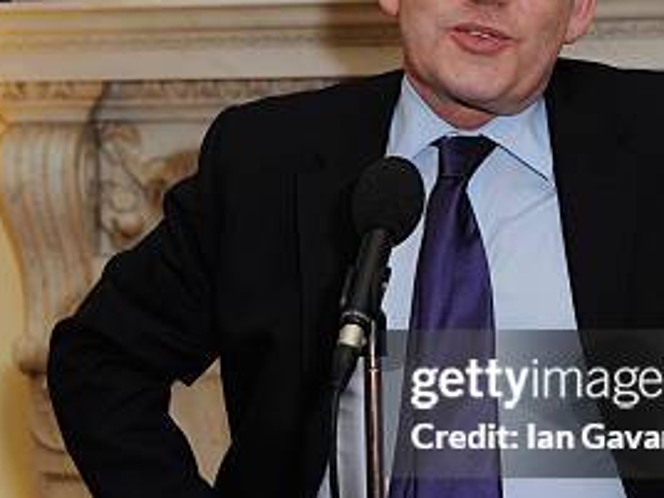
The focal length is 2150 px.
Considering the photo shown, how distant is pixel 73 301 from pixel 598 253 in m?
1.28

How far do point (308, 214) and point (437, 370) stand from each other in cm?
21

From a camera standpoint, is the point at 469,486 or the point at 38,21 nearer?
the point at 469,486

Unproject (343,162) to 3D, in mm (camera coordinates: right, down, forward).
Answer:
(11, -88, 2197)

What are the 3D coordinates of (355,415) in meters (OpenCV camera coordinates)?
(0.02, 0.16, 2.10)

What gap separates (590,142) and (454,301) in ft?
0.75

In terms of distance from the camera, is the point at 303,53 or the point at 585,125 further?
the point at 303,53

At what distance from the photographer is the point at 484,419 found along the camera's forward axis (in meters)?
2.08

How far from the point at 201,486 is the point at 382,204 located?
0.69 meters

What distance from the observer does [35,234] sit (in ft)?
10.5

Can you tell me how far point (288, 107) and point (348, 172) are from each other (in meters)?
0.12

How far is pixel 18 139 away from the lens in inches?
125

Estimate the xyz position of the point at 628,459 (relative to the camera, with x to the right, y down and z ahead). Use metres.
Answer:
(0.29, 0.21, 2.12)

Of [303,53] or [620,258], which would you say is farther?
[303,53]

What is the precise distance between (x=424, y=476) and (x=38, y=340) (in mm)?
1238

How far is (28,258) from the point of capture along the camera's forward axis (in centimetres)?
322

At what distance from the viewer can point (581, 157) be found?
2.15 metres

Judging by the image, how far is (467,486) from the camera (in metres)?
2.08

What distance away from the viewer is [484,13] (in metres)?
2.08

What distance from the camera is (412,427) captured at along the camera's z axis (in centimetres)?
206

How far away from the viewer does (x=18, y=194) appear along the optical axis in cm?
317
